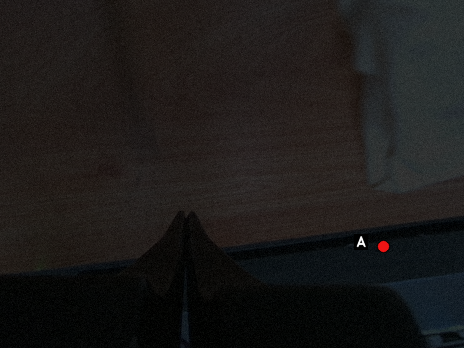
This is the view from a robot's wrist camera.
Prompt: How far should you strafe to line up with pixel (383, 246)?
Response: 19 cm right

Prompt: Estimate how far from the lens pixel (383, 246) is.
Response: 30 cm

